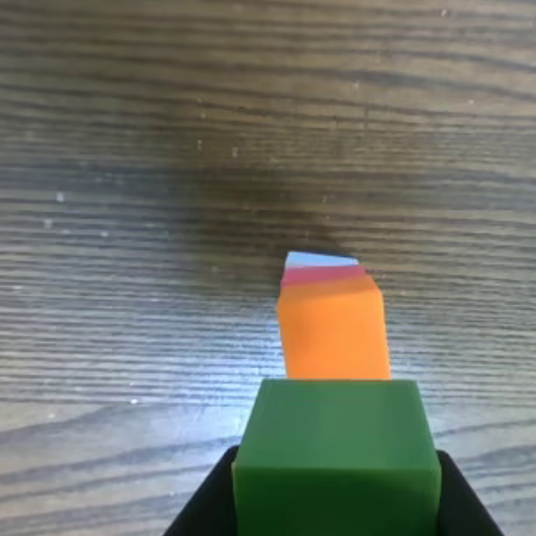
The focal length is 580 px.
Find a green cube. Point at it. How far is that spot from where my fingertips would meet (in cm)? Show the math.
Where the fingertips would meet: pixel (335, 483), depth ≈ 9.9 cm
Green cube: pixel (338, 470), depth ≈ 7.5 cm
Ahead = object depth - fingertip depth = 7.5 - 9.9 = -2.4 cm
Right of the fingertips ≈ 0.0 cm
Down from the fingertips ≈ -0.9 cm
Straight-line distance = √(ahead² + right² + down²) = √((-2.4)² + 0.0² + (-0.9)²) = 2.6 cm
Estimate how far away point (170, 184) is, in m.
0.21
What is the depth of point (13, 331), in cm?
21.7
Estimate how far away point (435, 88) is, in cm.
20.6
